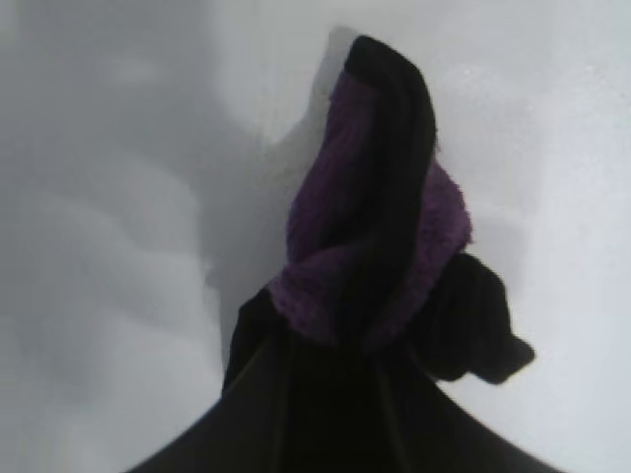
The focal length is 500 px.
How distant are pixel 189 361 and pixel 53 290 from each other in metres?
0.051

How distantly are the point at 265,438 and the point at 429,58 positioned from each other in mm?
112

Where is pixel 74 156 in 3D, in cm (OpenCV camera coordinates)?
(-7.6, -2.2, 15.8)

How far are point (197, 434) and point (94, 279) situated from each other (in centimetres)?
11.0

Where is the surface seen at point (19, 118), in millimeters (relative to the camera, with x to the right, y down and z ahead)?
(-92, -33, 157)

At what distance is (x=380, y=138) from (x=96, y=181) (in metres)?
0.093

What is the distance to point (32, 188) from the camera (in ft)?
0.530

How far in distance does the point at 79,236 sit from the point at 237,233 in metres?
0.051

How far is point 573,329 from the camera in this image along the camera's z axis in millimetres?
158

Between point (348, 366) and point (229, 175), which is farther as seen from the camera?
point (229, 175)

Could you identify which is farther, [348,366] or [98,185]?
[98,185]

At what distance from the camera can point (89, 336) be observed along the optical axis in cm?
17.3

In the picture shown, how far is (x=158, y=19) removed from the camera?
5.82 inches

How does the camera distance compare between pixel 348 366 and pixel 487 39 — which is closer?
pixel 348 366

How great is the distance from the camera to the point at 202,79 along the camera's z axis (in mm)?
150

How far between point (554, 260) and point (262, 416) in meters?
0.112

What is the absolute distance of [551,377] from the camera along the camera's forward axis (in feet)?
0.536

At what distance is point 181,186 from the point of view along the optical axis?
6.22 inches

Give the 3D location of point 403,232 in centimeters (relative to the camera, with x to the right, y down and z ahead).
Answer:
(1.8, 0.1, 10.9)

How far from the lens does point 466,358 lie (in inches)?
4.36

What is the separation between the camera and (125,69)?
15.2 cm
